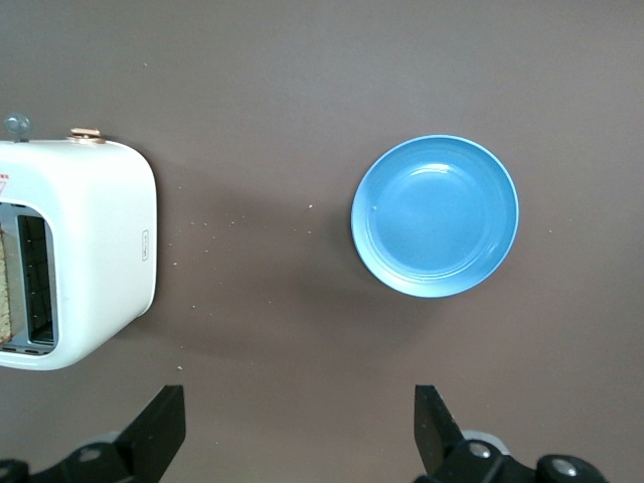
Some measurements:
fingertips → the blue plate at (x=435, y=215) (cm): 36.6
camera-to-white toaster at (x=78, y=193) distance (cm): 35.1
Vertical gripper aim correction toward the white toaster (wrist cam): up
the white toaster lateral side relative to the gripper: left
